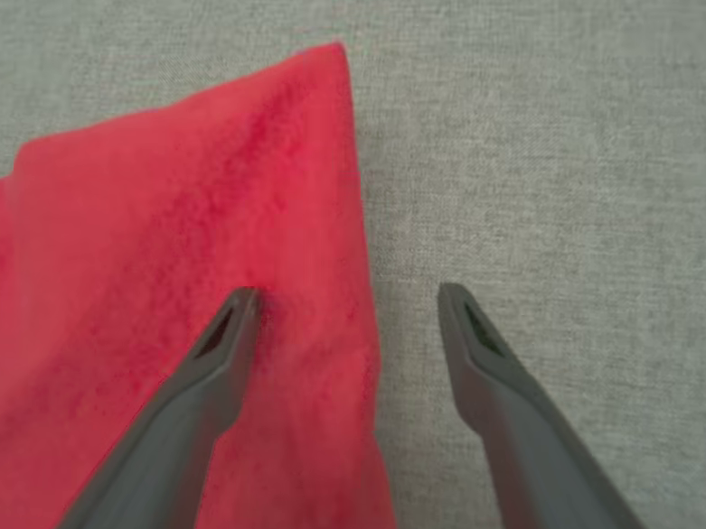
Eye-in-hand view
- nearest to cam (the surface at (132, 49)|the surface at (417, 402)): the surface at (417, 402)
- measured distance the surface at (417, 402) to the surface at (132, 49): 17.3 cm
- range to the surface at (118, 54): 17.6 cm
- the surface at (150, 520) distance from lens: 5.9 cm
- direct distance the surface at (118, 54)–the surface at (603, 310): 19.8 cm
